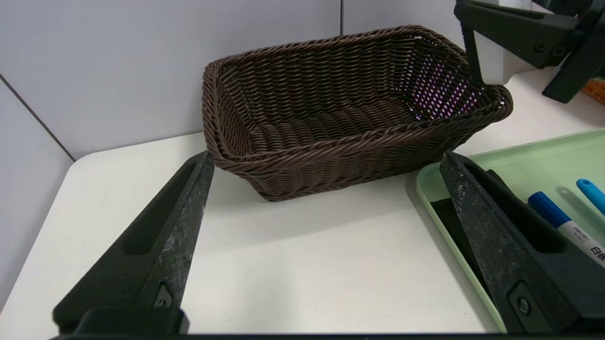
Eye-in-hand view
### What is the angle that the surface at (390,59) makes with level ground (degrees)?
86

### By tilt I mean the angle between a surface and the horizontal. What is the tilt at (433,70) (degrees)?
77

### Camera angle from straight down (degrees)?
44

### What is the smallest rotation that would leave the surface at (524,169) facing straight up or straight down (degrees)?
1

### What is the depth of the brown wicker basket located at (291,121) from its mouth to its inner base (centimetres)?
9

